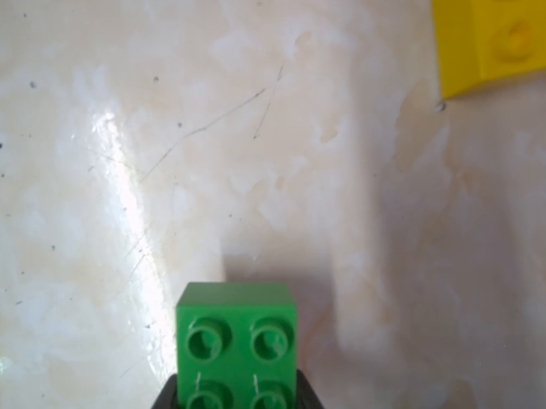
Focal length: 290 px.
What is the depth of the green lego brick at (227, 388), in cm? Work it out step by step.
Physical size ~ 3.1 cm
Edge pixels: (177, 388), (295, 388)
Size in pixels = 295 - 177 = 118 px
Depth = focal length * physical size / size in pixels = 290 * 3.1 / 118 = 7.6 cm
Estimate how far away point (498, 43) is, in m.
0.082
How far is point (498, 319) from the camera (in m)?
0.110
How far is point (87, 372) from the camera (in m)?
0.119
